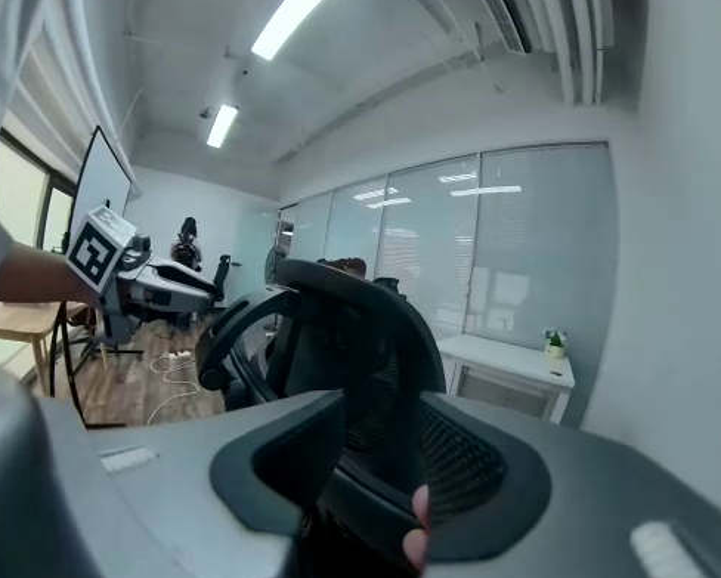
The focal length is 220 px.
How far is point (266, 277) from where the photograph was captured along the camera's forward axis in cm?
476.4

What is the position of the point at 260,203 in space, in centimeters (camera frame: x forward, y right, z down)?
(521.3, -251.3, -211.9)

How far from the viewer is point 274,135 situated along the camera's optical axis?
13.123 feet

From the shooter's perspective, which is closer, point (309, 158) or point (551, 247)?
point (551, 247)

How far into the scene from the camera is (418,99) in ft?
8.423

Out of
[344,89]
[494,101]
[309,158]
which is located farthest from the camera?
[309,158]

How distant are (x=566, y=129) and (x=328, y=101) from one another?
129.57 inches

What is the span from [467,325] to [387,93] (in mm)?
3528

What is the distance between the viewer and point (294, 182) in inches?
193.33

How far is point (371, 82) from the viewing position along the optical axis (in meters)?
2.449

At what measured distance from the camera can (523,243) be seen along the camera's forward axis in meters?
1.740

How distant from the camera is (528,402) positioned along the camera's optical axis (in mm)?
1357

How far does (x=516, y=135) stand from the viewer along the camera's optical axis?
5.624 feet

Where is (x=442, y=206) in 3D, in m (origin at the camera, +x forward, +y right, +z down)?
(2.360, 0.926, -0.953)

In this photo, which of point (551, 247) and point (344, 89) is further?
point (344, 89)

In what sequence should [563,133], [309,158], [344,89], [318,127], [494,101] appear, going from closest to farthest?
[563,133]
[494,101]
[344,89]
[318,127]
[309,158]

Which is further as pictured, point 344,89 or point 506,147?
point 344,89

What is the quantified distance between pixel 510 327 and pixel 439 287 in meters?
0.858

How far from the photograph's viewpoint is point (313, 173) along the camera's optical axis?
434.8 cm

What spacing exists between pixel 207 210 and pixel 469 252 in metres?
5.309

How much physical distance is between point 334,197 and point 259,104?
7.074ft

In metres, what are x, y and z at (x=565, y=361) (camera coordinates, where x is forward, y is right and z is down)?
(1.312, 1.604, 0.587)

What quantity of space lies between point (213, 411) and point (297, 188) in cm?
456.2
